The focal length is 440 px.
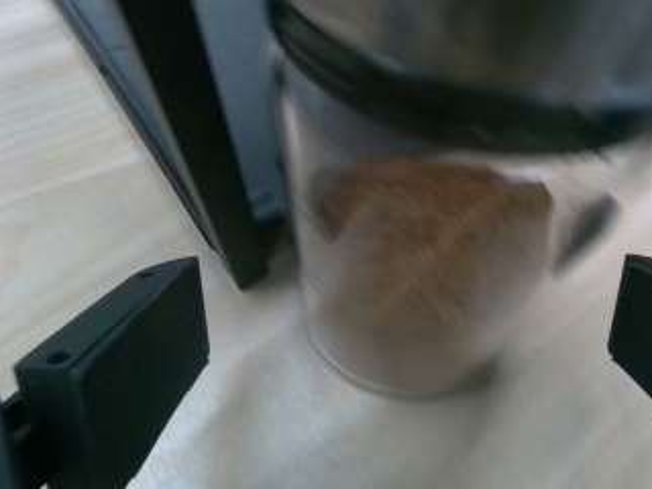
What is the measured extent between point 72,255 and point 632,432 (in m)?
0.200

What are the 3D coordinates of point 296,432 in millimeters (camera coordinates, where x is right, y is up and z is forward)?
(-9, -60, 142)

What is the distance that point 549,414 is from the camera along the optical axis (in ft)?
0.468

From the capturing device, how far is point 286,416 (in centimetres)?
14.4

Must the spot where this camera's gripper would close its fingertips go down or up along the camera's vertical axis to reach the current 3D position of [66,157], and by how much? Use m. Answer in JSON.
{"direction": "up", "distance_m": 0.042}

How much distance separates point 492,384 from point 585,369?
3.6 cm

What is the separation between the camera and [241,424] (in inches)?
5.63

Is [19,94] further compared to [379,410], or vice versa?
[19,94]

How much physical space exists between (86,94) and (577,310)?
23.1 centimetres

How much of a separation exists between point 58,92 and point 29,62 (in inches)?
1.18

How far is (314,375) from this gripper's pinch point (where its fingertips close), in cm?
5.8

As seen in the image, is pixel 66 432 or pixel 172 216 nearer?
pixel 66 432

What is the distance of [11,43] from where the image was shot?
0.759ft

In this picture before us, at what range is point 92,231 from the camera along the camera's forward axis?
166 millimetres

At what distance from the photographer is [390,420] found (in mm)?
143

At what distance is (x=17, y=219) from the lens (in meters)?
0.168

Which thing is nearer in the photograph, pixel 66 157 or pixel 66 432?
pixel 66 432

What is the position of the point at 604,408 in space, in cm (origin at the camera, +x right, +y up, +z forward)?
(9.6, -5.7, 14.3)

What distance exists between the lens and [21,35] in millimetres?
236

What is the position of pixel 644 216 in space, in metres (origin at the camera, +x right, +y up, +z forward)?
(0.141, 0.012, 0.183)

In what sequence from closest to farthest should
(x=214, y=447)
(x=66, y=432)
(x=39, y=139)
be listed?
(x=66, y=432) < (x=214, y=447) < (x=39, y=139)

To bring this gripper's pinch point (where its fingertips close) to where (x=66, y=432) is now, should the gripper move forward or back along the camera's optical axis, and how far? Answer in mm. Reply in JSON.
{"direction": "back", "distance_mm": 52}

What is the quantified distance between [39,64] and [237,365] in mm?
180

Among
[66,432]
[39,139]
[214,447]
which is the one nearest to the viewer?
[66,432]

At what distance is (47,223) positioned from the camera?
16.8cm

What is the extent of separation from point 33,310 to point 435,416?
134 millimetres

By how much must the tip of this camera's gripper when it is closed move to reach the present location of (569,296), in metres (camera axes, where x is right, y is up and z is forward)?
(0.076, -0.013, 0.053)
